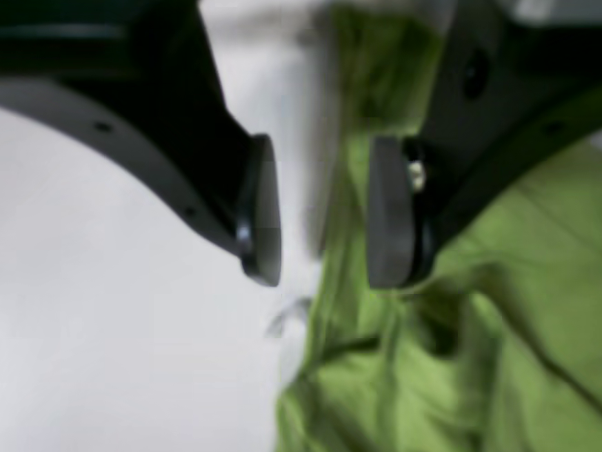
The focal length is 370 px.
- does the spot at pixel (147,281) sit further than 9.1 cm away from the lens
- yep
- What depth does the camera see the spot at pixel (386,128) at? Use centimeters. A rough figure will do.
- Somewhere near 17 cm.
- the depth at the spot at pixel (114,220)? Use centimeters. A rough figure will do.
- Looks like 14 cm.
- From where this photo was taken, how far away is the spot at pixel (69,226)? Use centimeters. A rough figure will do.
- Around 14 cm.
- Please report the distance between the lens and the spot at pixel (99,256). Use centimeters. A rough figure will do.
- 14 cm or so.
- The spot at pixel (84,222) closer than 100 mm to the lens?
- nope
